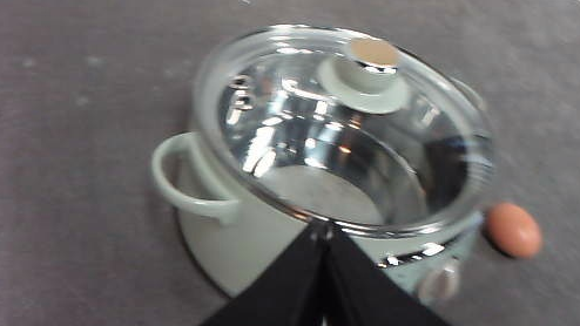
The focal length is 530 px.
Forward gap along the gripper's axis between gripper tips and the egg? Roughly is fine.
Answer: 33 cm more.
Is the lid less than 16 cm away from the gripper tips or not?
Answer: no
Should the end effector go left or right so it's aligned with the egg?
Answer: The egg? right.
